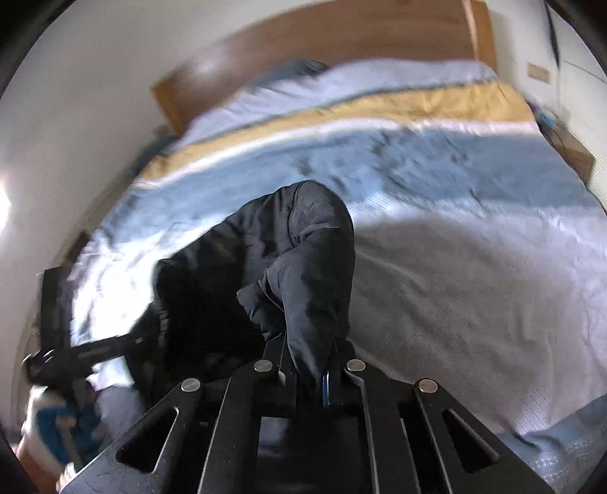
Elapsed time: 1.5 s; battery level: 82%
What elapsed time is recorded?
1.5 s
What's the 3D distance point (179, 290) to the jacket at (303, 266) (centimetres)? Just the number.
16.5
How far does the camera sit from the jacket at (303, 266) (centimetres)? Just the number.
12.5
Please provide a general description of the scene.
The photo shows a bed with striped bedding, seen past the dark jaws of a gripper in the foreground. A piece of black fabric is bunched up and held at the gripper's jaws. Another dark device, with a gloved hand near it, appears blurred at the left side.
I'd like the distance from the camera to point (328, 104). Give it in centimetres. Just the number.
67.4
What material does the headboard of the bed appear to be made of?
The headboard appears to be made of wood.
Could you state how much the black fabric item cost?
The price of the black fabric item cannot be determined from the photo.
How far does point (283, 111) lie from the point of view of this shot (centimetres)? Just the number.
75.3
